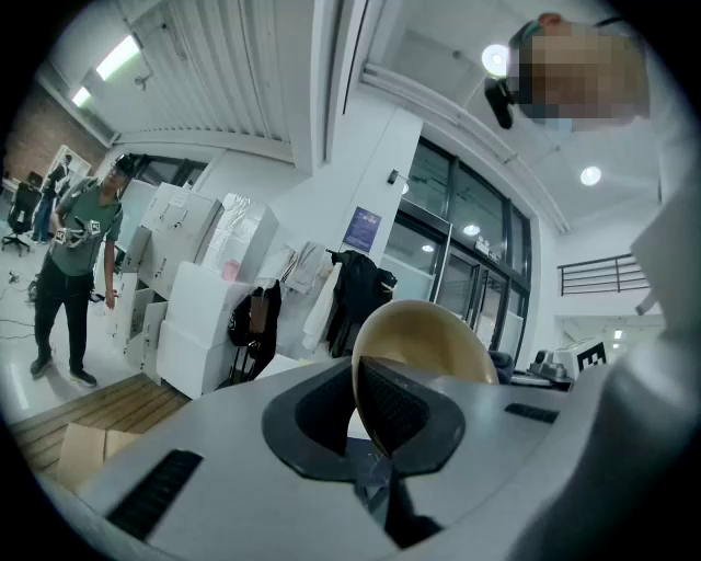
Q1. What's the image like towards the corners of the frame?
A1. Black, dark vignette from the fisheye lens

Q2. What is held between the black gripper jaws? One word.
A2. Bowl

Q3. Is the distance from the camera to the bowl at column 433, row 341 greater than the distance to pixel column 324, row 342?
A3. nope

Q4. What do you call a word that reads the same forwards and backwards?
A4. A palindrome

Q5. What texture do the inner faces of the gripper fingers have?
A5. They have a dark, ridged, grid-like texture.

